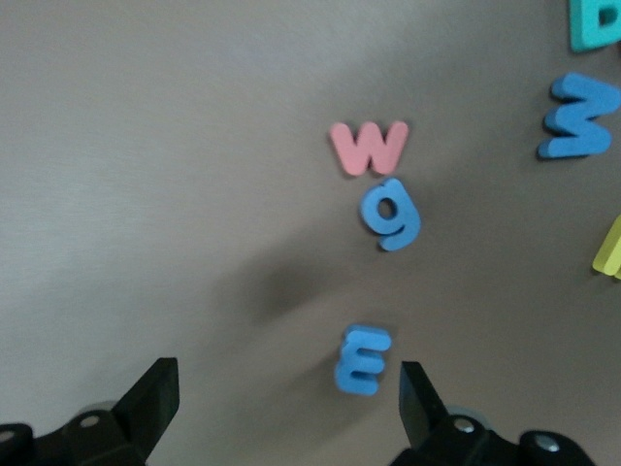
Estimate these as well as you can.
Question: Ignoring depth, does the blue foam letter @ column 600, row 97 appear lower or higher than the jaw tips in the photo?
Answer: higher

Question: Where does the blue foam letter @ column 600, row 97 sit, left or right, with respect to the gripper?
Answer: right

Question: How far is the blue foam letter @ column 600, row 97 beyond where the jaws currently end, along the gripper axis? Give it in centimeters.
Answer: 2.1

